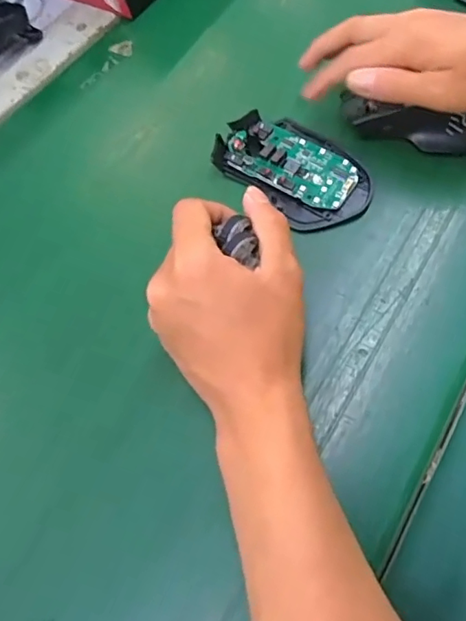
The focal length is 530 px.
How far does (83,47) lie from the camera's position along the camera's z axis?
18.01 inches

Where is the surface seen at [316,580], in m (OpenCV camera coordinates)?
(0.037, 0.108, 0.241)

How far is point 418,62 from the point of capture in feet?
0.955

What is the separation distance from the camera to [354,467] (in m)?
0.291

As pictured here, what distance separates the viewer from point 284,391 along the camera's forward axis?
26.6 cm

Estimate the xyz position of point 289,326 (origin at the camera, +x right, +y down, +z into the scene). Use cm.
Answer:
(3.0, 0.6, 26.9)

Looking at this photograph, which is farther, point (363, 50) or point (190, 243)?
point (363, 50)

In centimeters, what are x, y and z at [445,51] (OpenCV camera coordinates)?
(12.8, -15.6, 28.1)

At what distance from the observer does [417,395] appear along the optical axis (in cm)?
30.7

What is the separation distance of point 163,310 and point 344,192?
0.149 m

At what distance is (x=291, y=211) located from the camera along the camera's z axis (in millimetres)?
352

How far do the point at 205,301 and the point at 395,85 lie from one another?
7.11 inches

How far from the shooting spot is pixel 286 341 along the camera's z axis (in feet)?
0.881

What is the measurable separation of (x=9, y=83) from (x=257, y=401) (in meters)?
0.366

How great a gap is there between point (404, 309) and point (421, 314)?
11 mm

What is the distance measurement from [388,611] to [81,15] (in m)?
0.510

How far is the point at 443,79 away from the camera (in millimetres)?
286

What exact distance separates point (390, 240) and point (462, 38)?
13.3 centimetres

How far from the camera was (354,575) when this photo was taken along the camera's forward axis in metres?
0.245
